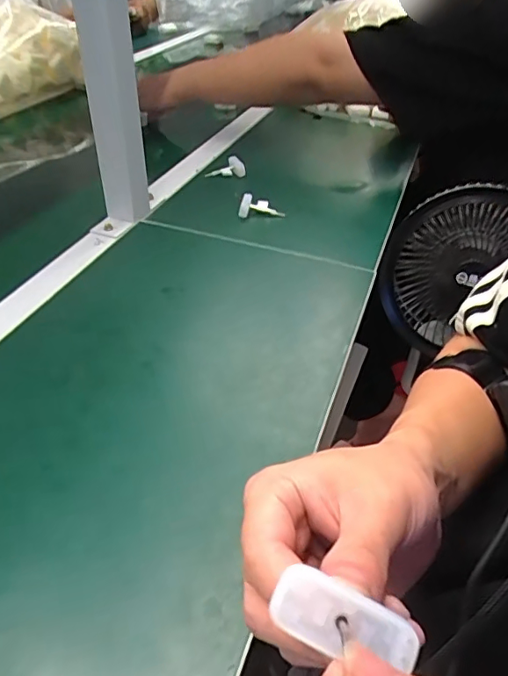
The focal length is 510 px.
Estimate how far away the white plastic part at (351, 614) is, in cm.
15.1
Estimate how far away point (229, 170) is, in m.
0.745
